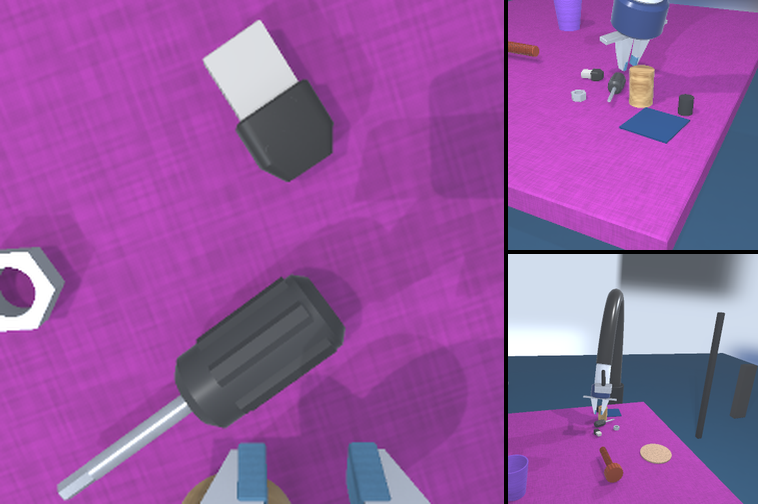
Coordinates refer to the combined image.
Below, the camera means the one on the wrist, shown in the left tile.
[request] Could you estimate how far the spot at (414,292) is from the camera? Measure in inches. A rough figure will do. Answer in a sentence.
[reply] The spot at (414,292) has a depth from the camera of 6 inches.
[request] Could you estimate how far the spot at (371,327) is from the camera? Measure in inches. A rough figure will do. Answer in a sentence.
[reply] The spot at (371,327) has a depth from the camera of 6 inches.
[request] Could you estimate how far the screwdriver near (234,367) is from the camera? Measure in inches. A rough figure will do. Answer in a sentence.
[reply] The screwdriver near (234,367) has a depth from the camera of 5 inches.
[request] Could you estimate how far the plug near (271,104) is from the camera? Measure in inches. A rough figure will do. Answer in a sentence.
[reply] The plug near (271,104) has a depth from the camera of 5 inches.
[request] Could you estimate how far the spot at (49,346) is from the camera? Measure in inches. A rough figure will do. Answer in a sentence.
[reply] The spot at (49,346) has a depth from the camera of 6 inches.
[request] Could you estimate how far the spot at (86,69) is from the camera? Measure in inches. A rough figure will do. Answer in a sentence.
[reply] The spot at (86,69) has a depth from the camera of 6 inches.
